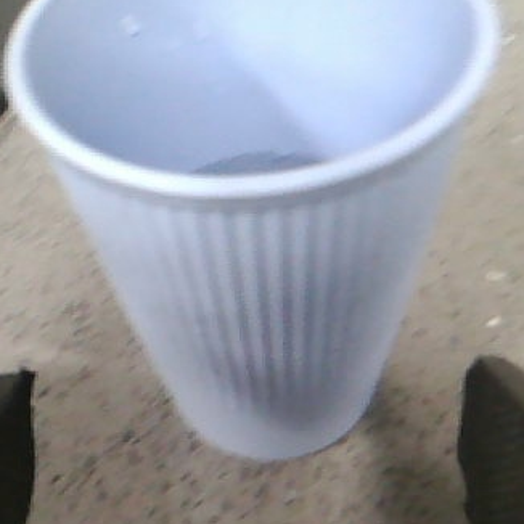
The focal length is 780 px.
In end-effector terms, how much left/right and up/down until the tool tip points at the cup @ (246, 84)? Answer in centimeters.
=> 0.0 cm left / 3.5 cm up
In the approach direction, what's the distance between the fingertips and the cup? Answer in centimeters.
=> 7.5 cm
